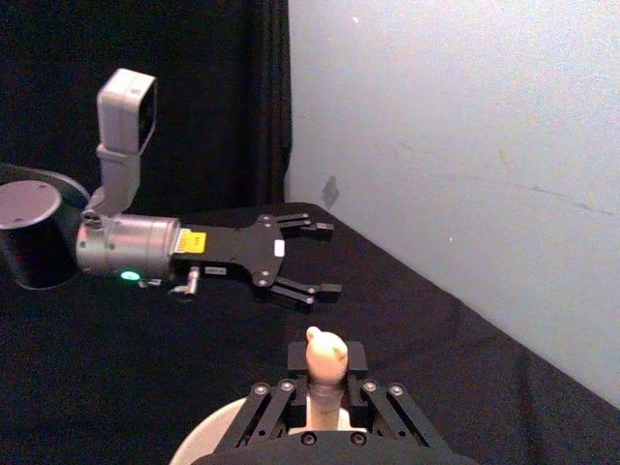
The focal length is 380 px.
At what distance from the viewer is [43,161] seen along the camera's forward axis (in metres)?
0.77

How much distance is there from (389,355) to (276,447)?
35.1 centimetres

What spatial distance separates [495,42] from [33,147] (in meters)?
0.83

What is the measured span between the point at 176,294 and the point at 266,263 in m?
0.08

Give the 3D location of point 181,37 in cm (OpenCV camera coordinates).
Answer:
(-27.1, -42.1, 81.4)

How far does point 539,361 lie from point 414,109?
0.36 m

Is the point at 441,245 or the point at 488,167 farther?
the point at 441,245

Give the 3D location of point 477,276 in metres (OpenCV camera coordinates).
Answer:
(0.223, 0.058, 0.500)

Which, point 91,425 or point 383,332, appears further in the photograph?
point 383,332

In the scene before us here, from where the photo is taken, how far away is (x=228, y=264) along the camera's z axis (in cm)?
33.2

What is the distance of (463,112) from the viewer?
481 millimetres

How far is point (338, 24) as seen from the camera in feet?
2.29

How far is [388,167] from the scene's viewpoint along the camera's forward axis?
24.80 inches

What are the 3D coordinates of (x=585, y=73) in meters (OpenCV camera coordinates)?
(0.259, -0.149, 0.353)

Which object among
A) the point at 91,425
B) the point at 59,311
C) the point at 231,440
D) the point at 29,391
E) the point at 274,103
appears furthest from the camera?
the point at 274,103

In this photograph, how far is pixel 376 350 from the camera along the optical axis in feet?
1.41

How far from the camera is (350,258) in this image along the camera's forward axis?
633 mm

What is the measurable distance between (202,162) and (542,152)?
738 mm

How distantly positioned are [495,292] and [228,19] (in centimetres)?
78.0

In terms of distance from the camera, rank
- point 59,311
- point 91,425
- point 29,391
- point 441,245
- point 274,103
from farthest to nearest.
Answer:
1. point 274,103
2. point 441,245
3. point 59,311
4. point 29,391
5. point 91,425

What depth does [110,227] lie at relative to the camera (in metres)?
0.31

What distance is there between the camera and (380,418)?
4.77 inches
